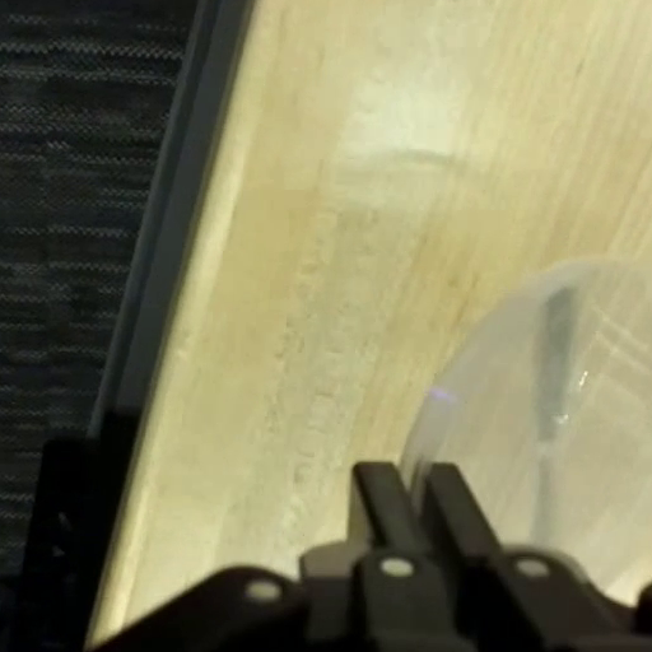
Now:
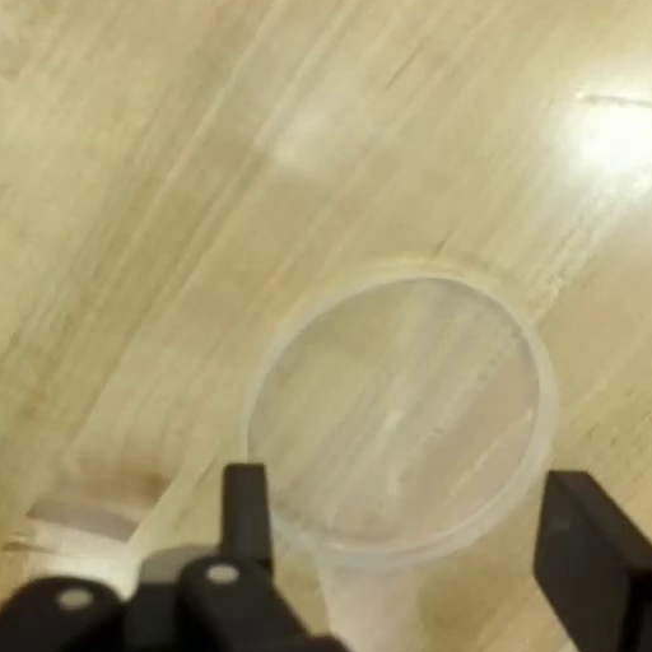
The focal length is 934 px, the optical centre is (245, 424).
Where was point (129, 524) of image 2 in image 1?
out of view
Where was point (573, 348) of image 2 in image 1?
out of view
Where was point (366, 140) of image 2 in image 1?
hidden
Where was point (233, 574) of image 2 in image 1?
on the gripper
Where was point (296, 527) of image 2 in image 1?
out of view
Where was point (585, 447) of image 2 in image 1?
out of view
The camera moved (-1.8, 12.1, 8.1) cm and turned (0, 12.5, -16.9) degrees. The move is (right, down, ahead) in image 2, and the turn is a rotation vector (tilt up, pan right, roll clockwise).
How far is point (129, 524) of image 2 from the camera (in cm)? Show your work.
In image 1: out of view, so can't triangulate
Depth by eye: about 24.0 cm
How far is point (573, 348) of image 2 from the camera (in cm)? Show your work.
In image 1: out of view, so can't triangulate
Depth by eye: about 23.5 cm
